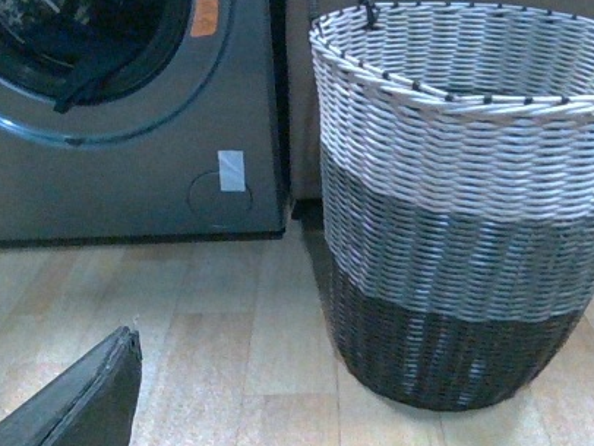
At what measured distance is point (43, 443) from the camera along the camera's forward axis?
7.4cm

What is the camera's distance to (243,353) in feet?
2.668

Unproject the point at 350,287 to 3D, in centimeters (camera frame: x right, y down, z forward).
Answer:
(6.6, 7.9, 71.6)

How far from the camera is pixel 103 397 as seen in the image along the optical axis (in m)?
0.087

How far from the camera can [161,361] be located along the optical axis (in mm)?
817

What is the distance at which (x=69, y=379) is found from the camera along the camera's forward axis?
0.086 m

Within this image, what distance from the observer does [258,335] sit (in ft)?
2.754

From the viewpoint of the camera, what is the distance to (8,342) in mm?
855

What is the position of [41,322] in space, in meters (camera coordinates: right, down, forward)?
(-0.380, 0.148, 0.882)

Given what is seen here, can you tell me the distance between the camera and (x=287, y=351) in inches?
31.92

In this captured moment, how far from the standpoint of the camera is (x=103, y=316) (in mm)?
901
